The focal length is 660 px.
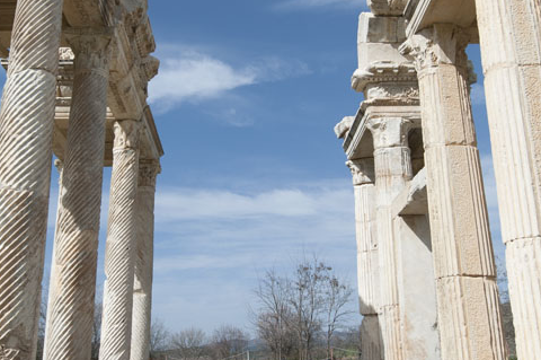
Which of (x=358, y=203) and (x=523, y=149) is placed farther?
(x=358, y=203)

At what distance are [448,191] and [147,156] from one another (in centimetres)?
993

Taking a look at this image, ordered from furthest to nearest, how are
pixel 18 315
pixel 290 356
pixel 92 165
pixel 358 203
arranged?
pixel 290 356
pixel 358 203
pixel 92 165
pixel 18 315

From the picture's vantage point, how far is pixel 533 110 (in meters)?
8.84

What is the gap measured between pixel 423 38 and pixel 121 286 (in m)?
8.05

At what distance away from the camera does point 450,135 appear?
11.4 m

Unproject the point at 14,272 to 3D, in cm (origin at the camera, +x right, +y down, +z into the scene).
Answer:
(-307, 110, 786)

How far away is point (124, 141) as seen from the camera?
52.5 ft

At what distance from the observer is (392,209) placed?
15.8m

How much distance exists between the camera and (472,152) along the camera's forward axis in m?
11.3

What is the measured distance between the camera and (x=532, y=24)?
30.2ft

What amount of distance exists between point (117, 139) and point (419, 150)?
828cm

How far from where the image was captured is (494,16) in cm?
932

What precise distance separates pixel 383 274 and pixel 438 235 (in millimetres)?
5155

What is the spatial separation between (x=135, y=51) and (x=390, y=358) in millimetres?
9302

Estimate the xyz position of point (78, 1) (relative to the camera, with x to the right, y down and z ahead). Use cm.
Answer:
(-338, -313, 1149)

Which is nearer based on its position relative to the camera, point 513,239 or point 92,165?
point 513,239

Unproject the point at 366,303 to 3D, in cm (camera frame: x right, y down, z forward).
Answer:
(247, 317, 1728)

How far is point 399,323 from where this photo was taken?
50.3ft

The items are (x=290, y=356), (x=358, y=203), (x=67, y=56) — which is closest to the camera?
(x=67, y=56)

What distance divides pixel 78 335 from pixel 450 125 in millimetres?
7252

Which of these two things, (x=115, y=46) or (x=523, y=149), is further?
(x=115, y=46)

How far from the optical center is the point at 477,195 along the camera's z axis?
433 inches
